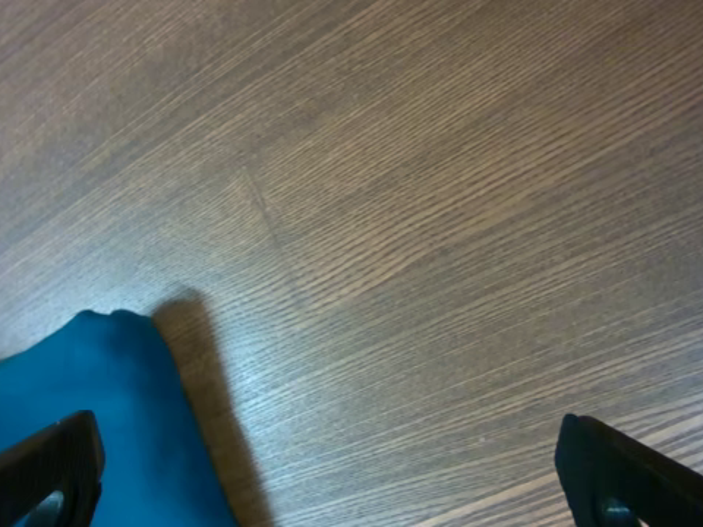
Question: How far do the fingertips need to slide left or right to match up with the blue fabric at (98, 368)? Answer in a sentence.
Answer: The side-to-side move that centers the gripper on the blue fabric is 5.6in to the left.

